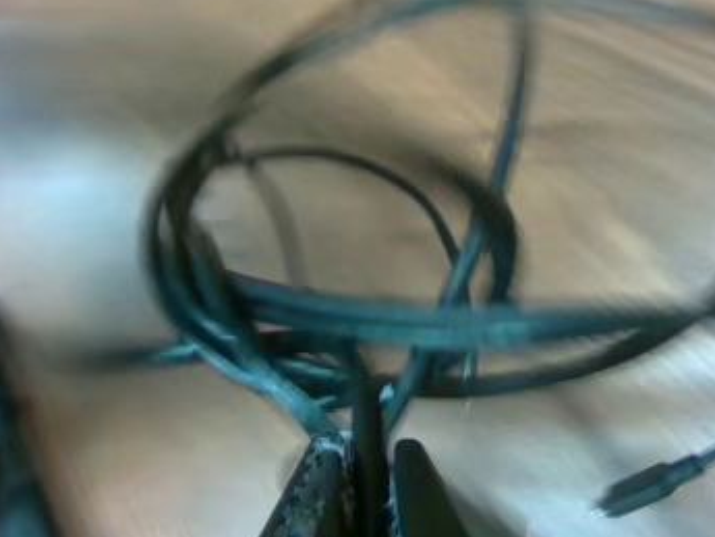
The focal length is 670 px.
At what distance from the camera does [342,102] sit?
0.421 m

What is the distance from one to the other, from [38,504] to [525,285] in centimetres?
33.4

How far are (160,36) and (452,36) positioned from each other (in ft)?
0.852

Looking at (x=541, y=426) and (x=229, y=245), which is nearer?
(x=541, y=426)

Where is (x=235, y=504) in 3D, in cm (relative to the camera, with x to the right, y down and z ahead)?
(-6.8, 13.2, 38.9)

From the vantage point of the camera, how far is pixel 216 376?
1.372 feet

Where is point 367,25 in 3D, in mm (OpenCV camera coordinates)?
(7, -158, 427)

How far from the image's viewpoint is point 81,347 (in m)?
0.484

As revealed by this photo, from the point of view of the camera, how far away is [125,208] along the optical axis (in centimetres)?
50.0

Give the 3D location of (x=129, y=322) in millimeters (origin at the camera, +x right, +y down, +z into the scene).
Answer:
(-154, 36, 467)

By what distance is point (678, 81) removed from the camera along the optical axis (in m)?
0.319

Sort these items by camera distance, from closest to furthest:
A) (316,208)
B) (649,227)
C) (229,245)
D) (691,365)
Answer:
(691,365) < (649,227) < (316,208) < (229,245)

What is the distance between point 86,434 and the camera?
1.515 feet

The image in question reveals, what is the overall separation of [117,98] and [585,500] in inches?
17.68

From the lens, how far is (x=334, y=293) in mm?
390

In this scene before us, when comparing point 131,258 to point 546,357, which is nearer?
point 546,357

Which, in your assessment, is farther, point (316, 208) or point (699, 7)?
point (316, 208)

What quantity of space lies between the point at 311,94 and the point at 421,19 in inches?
3.36

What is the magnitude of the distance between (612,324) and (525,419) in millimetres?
61

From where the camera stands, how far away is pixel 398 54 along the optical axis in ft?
1.342

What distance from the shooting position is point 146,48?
537mm

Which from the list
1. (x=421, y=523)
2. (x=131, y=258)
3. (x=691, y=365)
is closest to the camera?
(x=421, y=523)

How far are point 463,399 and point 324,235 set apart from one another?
130 millimetres
